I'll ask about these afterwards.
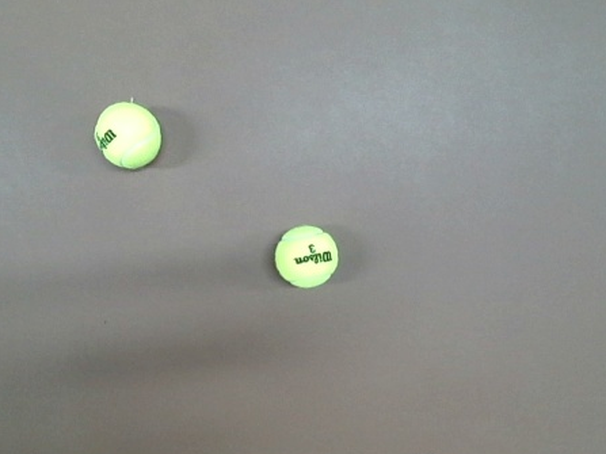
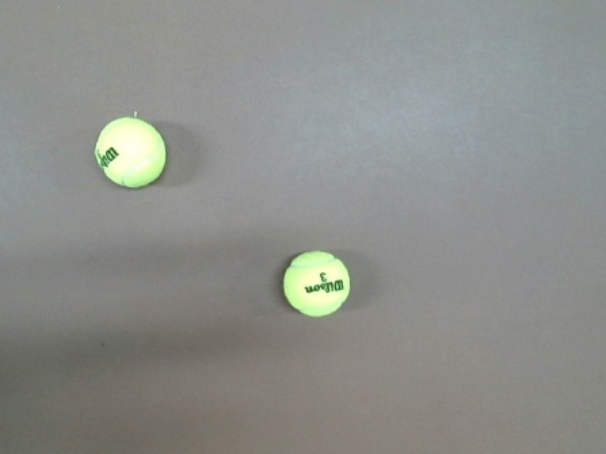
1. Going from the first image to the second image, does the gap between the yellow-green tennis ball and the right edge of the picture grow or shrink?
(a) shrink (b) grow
b
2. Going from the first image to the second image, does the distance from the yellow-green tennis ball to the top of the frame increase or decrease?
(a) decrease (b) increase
a
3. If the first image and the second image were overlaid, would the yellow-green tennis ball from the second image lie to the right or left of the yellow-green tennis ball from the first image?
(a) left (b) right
a
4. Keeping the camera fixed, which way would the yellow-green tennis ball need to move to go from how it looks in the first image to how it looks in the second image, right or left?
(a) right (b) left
b
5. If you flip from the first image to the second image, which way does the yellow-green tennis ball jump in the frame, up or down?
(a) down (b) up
b
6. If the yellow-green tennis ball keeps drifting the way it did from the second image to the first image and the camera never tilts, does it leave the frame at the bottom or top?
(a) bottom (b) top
a
